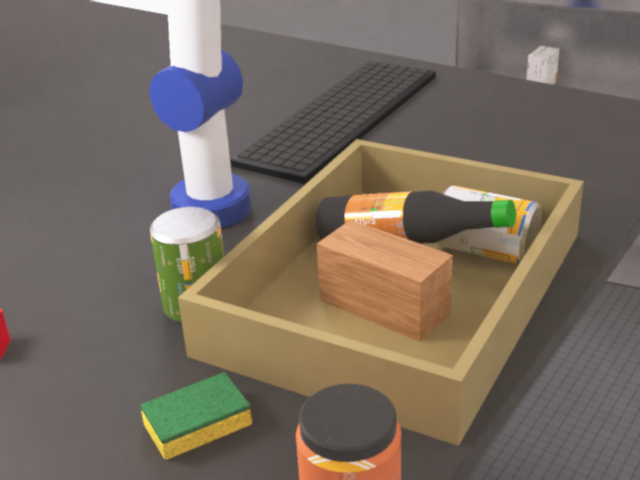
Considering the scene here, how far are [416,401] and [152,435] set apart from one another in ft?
0.80

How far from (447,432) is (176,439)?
0.24 m

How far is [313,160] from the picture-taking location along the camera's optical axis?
1287 millimetres

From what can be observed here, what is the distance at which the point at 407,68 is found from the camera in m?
1.58

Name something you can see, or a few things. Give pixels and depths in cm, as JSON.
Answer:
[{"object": "sponge", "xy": [196, 415], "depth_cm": 83.3}, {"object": "block", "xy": [385, 279], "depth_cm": 93.6}]

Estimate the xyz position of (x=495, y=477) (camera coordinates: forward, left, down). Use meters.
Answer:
(1.611, -0.311, 0.421)

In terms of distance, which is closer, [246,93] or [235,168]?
[235,168]

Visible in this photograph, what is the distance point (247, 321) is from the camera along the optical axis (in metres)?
0.88

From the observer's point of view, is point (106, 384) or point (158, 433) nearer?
point (158, 433)

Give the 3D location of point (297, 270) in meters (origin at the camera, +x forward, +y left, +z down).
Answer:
(1.072, 0.027, 0.036)

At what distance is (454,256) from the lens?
1.08 meters

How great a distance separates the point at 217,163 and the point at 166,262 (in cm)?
22.5

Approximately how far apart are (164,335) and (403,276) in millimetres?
268

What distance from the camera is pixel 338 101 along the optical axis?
1468 millimetres

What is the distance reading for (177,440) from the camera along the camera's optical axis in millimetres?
817

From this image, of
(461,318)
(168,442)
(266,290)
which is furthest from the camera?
(266,290)

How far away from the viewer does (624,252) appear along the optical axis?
44.03 inches

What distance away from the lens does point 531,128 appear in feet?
4.54
